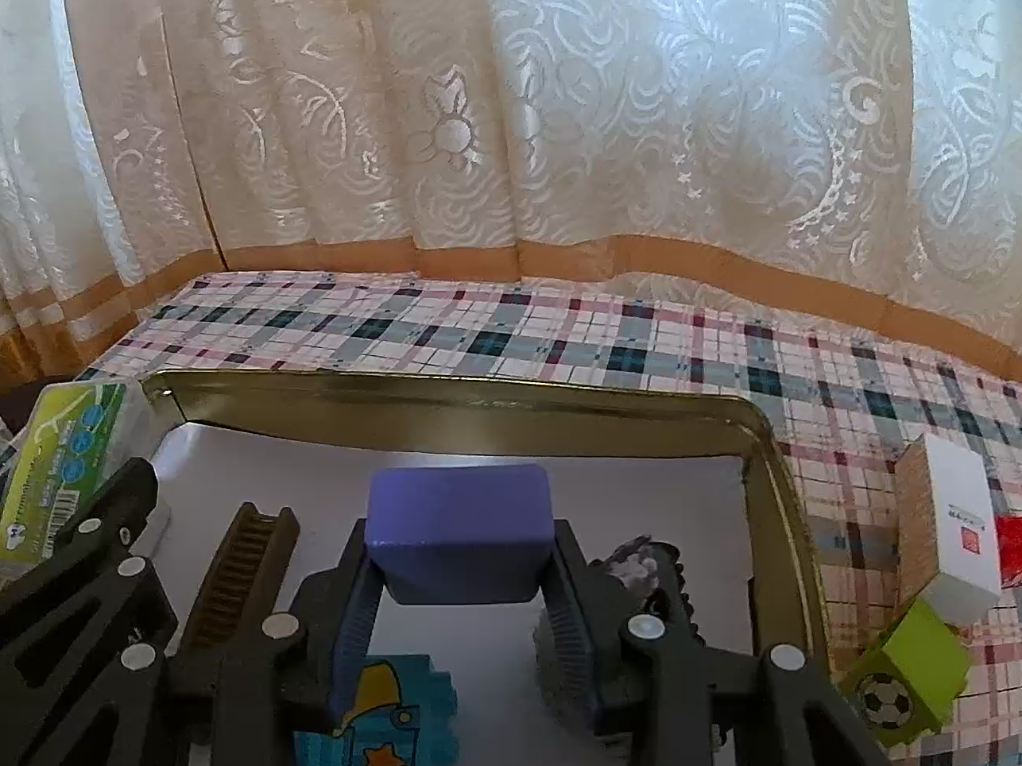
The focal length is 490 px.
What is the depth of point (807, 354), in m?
0.256
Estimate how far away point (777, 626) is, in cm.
11.9
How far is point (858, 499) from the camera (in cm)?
17.1
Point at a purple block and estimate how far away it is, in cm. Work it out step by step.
Position in the image: (468, 535)
Endpoints: (365, 538), (554, 532)
Span in the image = sqrt((554 - 365)^2 + (538 - 532)^2) = 189 px
Real span: about 3.9 cm
Distance from the camera = focal length * real span / span in the image = 490 * 3.9 / 189 = 10.1 cm
